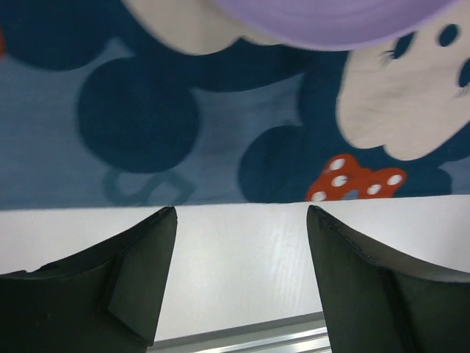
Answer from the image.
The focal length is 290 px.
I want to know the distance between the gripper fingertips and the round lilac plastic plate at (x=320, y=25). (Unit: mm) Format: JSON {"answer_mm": 107}
